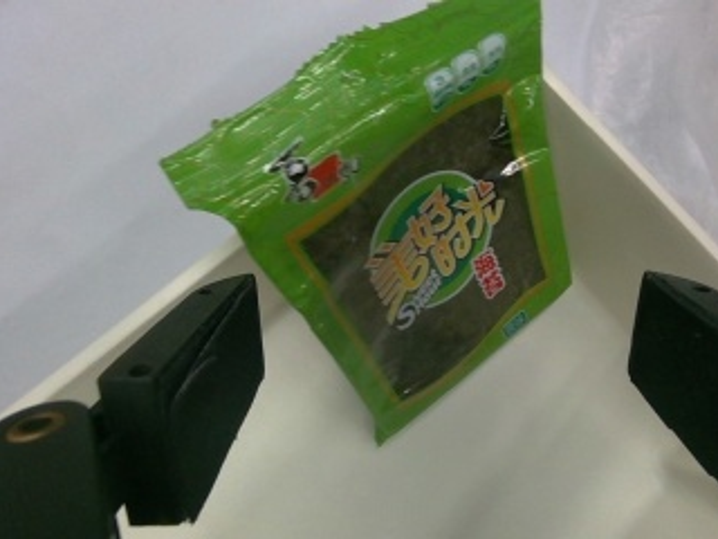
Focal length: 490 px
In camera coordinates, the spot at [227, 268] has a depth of 15.6 cm.
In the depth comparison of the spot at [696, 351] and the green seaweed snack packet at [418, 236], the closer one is the spot at [696, 351].
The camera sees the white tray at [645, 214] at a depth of 16.6 cm.
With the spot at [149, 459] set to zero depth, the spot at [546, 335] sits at 15.7 cm.
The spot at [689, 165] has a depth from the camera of 24.4 cm.
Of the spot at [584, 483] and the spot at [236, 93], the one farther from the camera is the spot at [236, 93].
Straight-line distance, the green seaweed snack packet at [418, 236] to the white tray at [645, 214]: 8.4 cm.
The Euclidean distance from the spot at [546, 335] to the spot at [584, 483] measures 6.9 cm.
